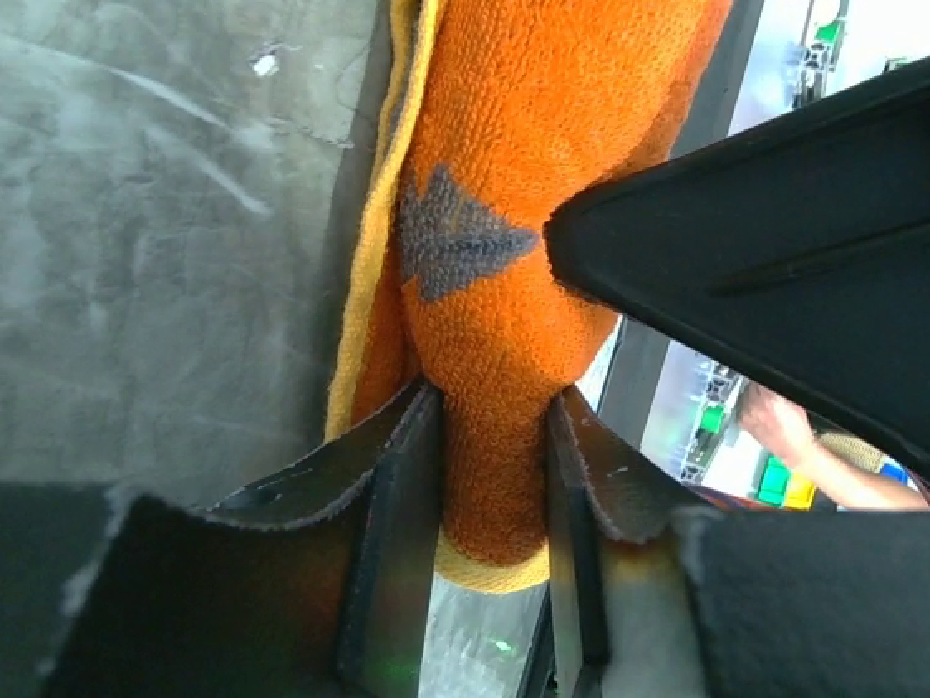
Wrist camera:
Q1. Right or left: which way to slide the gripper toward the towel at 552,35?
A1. Right.

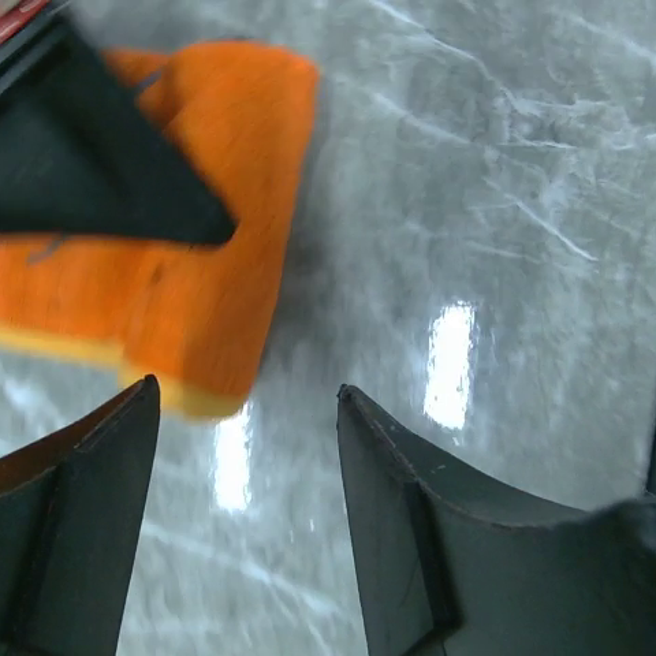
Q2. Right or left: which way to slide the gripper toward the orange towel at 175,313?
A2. Left.

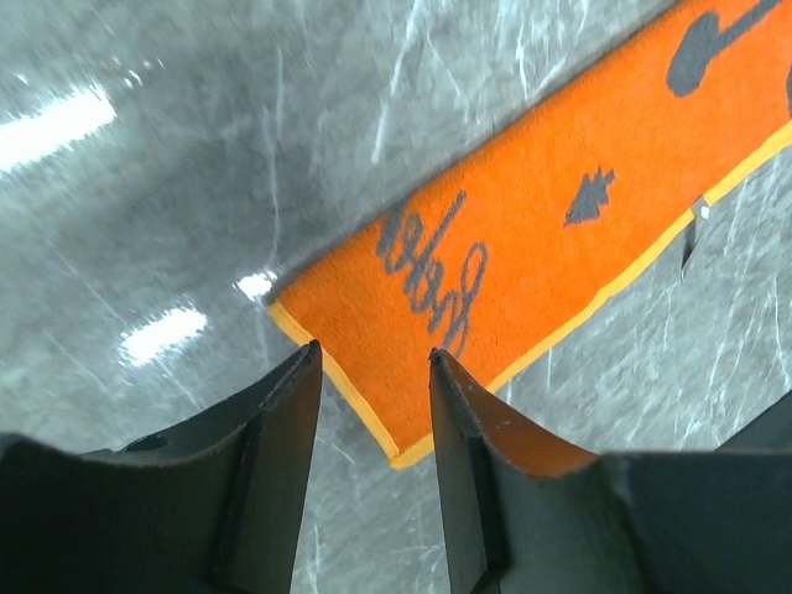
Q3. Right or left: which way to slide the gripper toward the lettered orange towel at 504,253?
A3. Right.

